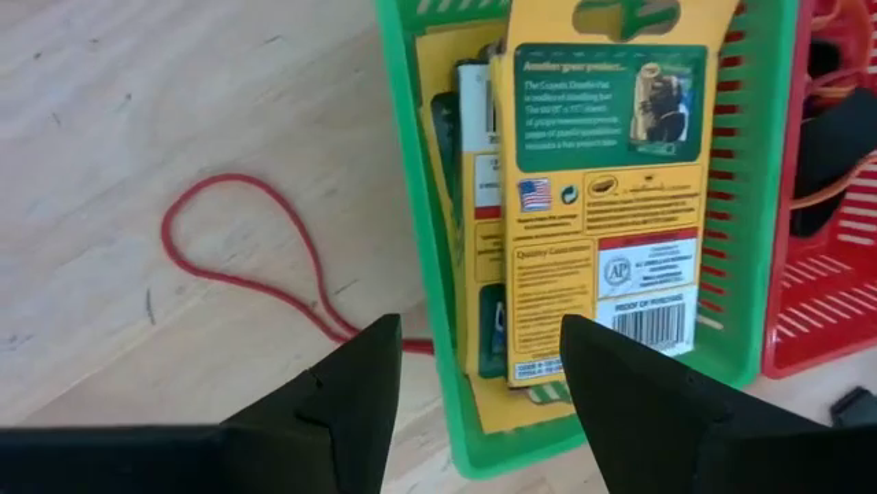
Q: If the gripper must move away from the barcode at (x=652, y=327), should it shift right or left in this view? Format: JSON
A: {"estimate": "left"}
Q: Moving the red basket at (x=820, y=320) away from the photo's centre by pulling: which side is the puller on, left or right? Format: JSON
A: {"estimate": "right"}
